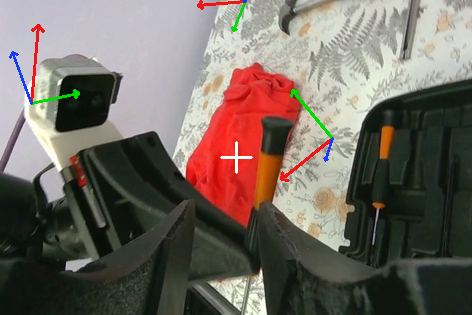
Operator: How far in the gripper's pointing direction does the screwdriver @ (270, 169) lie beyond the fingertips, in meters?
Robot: 0.018
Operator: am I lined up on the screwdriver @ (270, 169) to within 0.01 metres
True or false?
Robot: False
